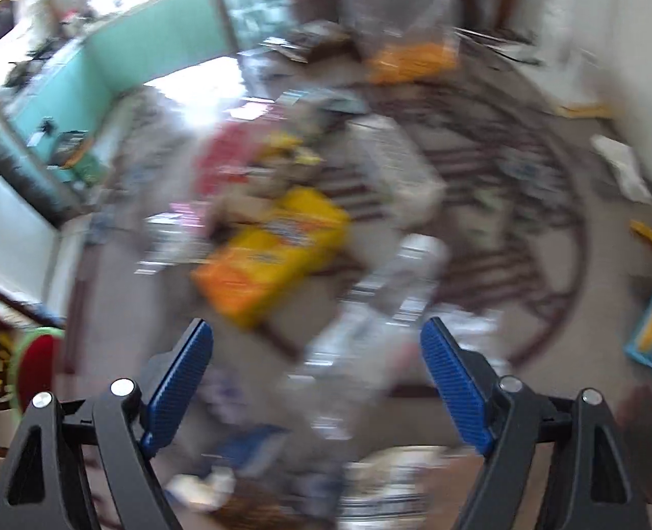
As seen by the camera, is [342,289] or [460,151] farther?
[460,151]

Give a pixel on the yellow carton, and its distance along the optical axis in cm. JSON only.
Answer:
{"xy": [269, 255], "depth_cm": 25.8}

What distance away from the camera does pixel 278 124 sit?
27.6 centimetres

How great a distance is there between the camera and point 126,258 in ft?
1.062

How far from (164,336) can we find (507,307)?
1.068 feet

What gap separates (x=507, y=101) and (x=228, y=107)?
0.438 m

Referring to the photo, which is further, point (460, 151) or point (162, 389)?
point (460, 151)

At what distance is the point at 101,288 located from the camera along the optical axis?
31.0 cm

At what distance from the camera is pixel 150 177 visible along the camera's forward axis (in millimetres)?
382

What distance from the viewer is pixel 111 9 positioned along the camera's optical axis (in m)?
1.491

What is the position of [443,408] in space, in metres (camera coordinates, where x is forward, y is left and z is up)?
(0.221, -0.094, -0.117)

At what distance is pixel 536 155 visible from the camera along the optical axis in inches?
12.68

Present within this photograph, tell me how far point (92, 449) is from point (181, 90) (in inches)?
23.55

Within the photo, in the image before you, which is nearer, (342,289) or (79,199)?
(342,289)

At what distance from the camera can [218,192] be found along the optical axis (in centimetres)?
30.1

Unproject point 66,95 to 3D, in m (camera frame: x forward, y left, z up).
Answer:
(1.417, 1.879, 1.169)

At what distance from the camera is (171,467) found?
21.6 cm

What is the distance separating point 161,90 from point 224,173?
1.339 feet
